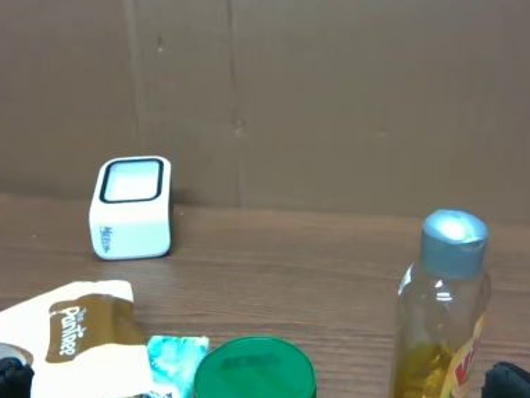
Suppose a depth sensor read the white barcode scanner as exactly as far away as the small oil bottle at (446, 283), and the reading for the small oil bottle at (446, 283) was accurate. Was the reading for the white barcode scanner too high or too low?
too low
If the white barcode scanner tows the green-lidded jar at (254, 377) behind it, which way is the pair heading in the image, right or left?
left
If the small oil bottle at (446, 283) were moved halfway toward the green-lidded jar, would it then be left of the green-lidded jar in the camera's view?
no
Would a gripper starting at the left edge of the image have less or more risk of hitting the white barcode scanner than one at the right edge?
more
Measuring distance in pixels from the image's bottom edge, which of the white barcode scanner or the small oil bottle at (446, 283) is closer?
the small oil bottle
